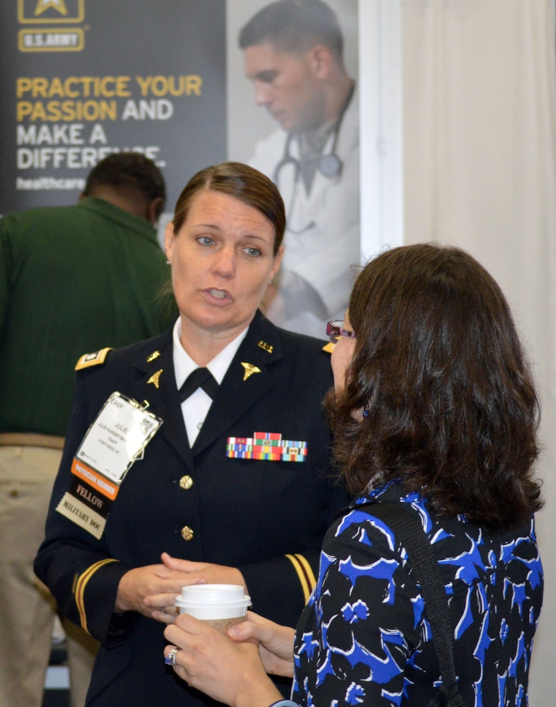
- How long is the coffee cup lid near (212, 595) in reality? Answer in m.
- 0.09 m
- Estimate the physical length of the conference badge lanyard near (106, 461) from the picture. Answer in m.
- 0.20 m
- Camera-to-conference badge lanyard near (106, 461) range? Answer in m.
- 1.82 m
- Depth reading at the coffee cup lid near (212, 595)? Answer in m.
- 1.49 m
